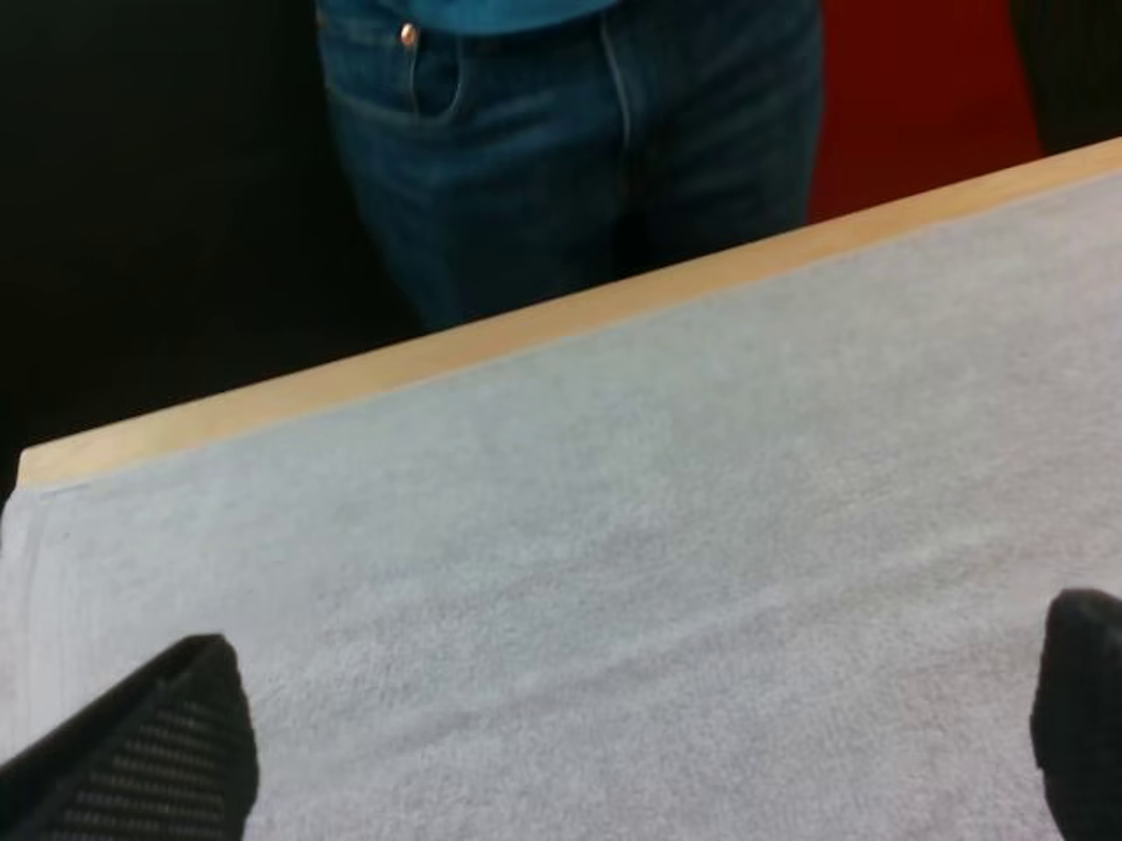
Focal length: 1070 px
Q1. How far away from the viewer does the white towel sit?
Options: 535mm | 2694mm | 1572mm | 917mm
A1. 535mm

